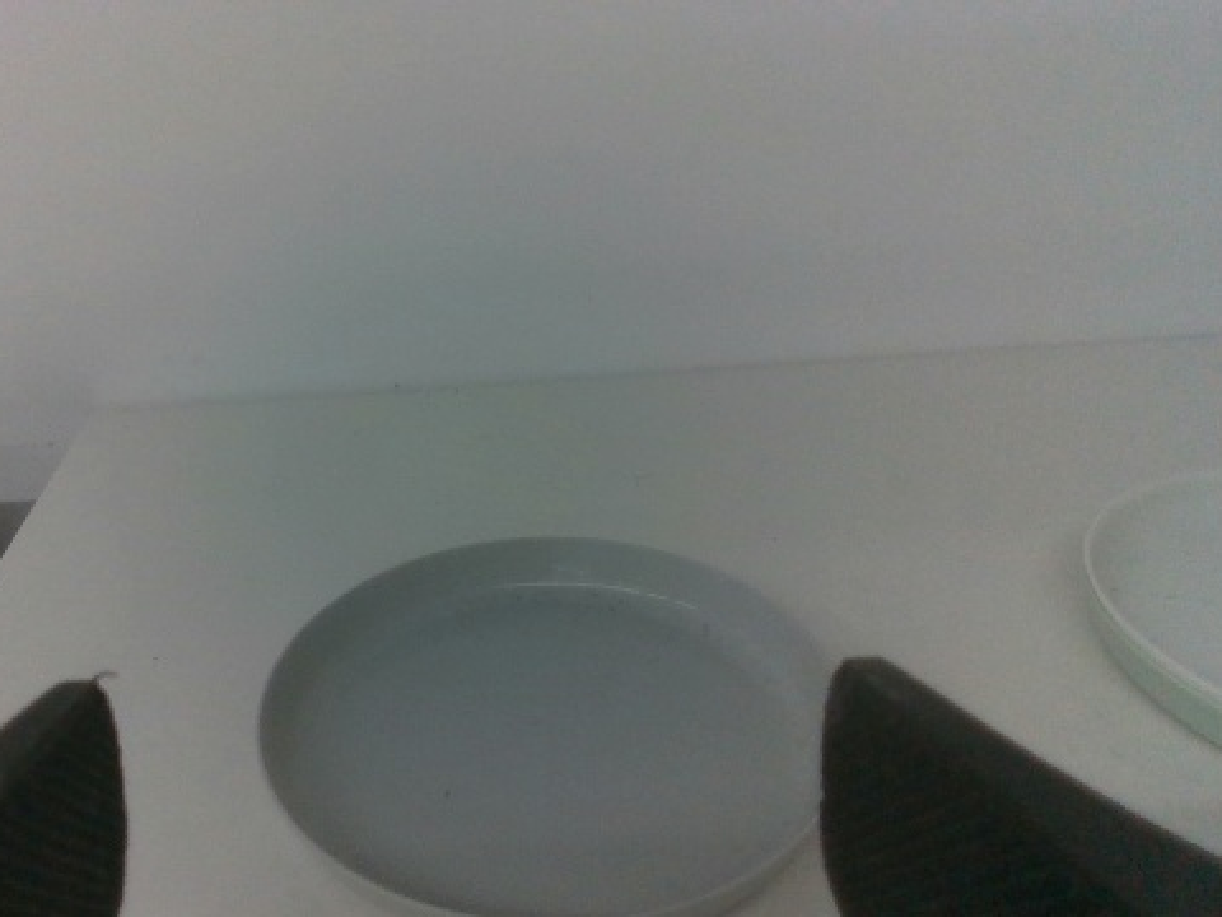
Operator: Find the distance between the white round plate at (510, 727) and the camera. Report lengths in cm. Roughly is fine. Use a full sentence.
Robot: From where the picture was taken, the white round plate at (510, 727) is about 37cm away.
